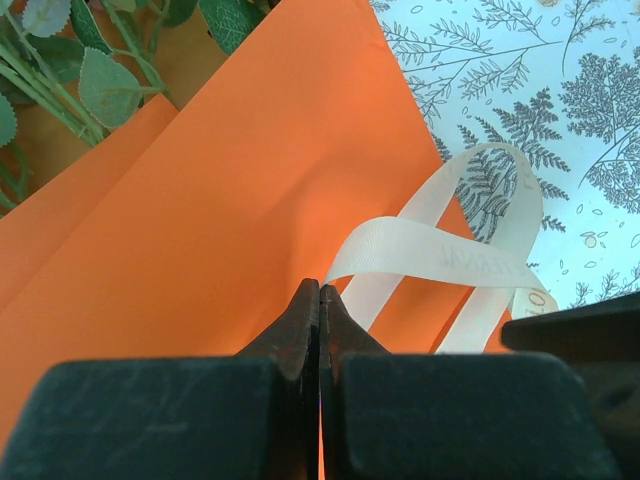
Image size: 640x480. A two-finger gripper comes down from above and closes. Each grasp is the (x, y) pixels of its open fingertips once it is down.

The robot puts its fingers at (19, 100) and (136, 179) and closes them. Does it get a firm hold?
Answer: No

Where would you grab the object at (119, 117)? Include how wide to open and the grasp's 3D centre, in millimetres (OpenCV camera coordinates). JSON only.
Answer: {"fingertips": [[53, 71], [171, 127]], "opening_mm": 49, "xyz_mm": [-84, -59, 162]}

